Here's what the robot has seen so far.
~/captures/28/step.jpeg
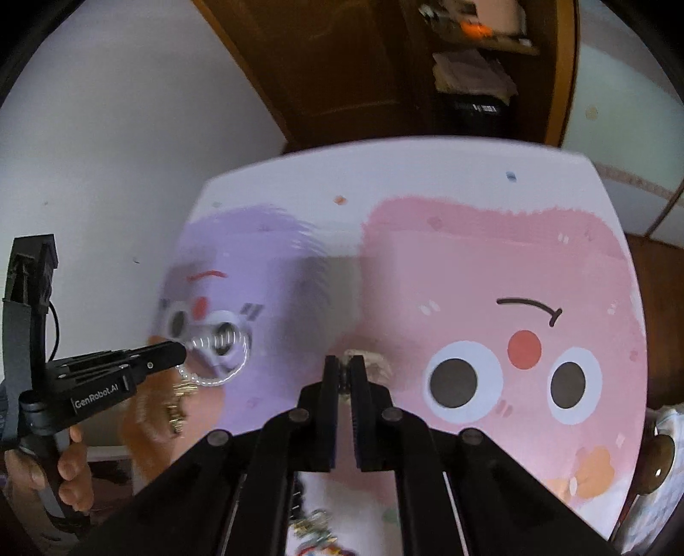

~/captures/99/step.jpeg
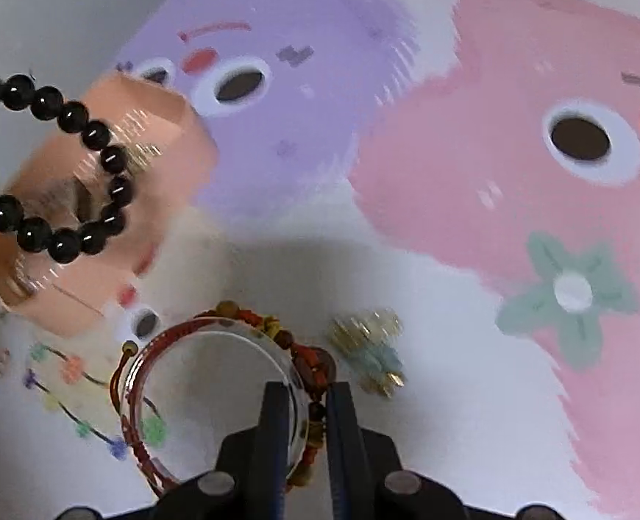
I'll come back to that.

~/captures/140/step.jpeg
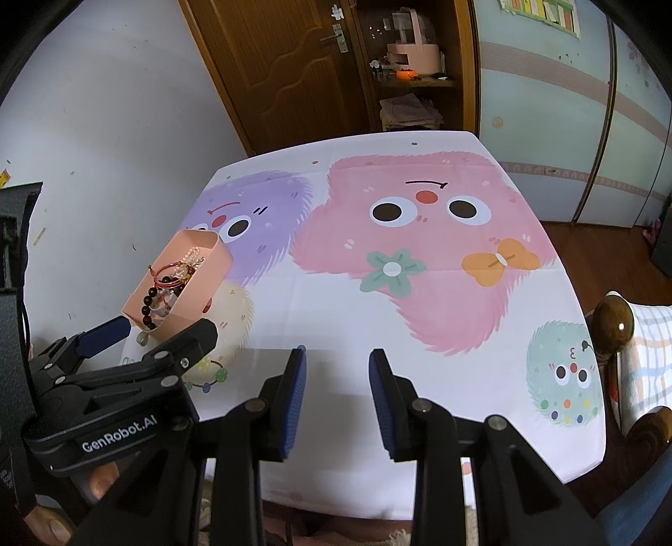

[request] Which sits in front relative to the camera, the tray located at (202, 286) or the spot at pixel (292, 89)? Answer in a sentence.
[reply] Comparing how far the tray located at (202, 286) and the spot at pixel (292, 89) are from the camera, the nearer is the tray located at (202, 286).
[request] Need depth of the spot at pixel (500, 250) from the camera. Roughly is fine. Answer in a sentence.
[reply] The z-distance from the camera to the spot at pixel (500, 250) is 0.27m.
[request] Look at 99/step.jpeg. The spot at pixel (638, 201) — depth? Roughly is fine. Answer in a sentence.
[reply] Judging by eye, the spot at pixel (638, 201) is 0.21m from the camera.
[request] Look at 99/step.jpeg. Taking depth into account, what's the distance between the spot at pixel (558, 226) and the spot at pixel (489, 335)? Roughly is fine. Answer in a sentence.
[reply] The distance from the spot at pixel (558, 226) to the spot at pixel (489, 335) is 0.07m.
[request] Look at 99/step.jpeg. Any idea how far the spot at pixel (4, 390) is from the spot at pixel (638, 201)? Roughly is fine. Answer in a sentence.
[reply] The distance from the spot at pixel (4, 390) to the spot at pixel (638, 201) is 0.43m.
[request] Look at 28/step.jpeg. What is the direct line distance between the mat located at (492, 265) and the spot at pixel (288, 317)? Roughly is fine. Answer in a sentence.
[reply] The vector from the mat located at (492, 265) to the spot at pixel (288, 317) has a length of 0.21m.
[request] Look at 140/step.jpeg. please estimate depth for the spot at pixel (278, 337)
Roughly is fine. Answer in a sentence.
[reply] The distance between the lens and the spot at pixel (278, 337) is 0.27m.
